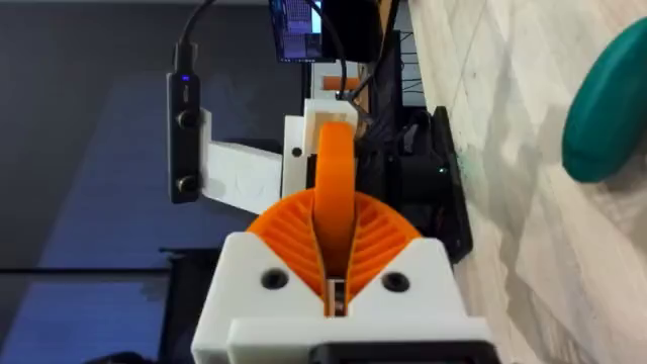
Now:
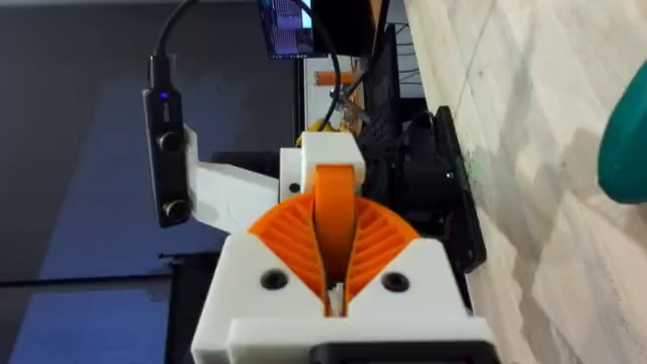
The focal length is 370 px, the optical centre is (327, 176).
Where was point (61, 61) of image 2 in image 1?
[73, 54]
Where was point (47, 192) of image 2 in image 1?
[52, 182]
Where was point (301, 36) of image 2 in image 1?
[310, 41]
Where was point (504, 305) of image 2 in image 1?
[487, 289]
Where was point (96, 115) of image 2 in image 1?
[105, 109]
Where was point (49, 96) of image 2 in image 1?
[60, 88]
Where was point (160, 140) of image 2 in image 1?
[179, 117]
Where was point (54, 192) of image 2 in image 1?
[59, 183]
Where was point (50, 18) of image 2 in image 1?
[65, 13]
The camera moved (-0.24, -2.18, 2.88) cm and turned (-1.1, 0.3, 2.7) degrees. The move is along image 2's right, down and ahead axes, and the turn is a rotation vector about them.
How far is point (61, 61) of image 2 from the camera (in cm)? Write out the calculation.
Same point in image 1: (73, 54)
Lens distortion: small
Corrected for the turn = (73, 54) rotated by (1.1, -0.3, -2.7) degrees = (63, 58)
Shift in y = 58 - 61 = -3 px, too small to triangulate
Estimated depth ≈ 238.5 cm
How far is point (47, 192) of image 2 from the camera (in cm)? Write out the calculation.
Same point in image 1: (52, 182)
Lens distortion: small
Corrected for the turn = (52, 182) rotated by (1.1, -0.3, -2.7) degrees = (50, 188)
Shift in y = 188 - 192 = -4 px, too small to triangulate
Estimated depth ≈ 227.8 cm
